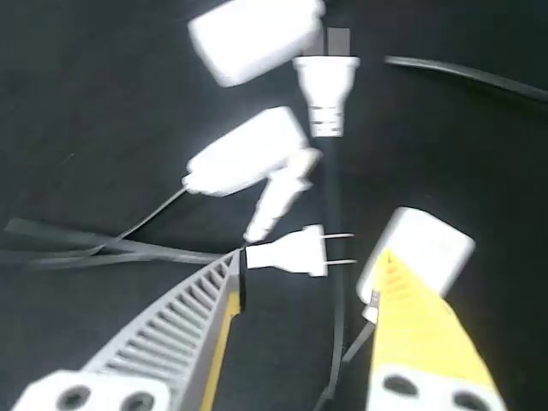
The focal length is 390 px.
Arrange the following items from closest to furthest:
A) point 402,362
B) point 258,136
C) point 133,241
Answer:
point 402,362 < point 258,136 < point 133,241

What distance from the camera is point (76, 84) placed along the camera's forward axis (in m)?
0.210

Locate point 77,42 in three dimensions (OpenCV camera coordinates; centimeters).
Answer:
(-10.1, -8.5, 21.0)

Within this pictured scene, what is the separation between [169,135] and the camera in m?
0.205

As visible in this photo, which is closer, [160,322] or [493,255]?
[160,322]

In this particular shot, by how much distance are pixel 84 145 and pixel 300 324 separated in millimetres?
147

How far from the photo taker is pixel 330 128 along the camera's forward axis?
0.197 m

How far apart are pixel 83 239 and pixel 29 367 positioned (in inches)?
2.97

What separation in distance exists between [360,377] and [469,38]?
0.580 feet

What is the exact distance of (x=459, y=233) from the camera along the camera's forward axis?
18.9 centimetres

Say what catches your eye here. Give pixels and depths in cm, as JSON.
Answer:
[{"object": "white adapter", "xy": [253, 35], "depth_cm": 18.0}, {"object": "white socket block", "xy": [419, 244], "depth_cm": 18.9}, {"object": "loose two-prong plug", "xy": [287, 253], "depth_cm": 18.9}, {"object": "black table", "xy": [104, 128], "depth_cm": 20.8}]

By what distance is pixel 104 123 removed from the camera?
0.684ft

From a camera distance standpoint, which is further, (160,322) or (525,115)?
(525,115)

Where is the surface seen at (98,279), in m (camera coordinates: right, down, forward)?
(-0.088, 0.041, 0.207)

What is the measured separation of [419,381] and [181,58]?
0.186 metres

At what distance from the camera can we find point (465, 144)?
0.635 ft

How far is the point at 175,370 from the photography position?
0.264 ft

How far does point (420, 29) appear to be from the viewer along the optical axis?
0.196 m
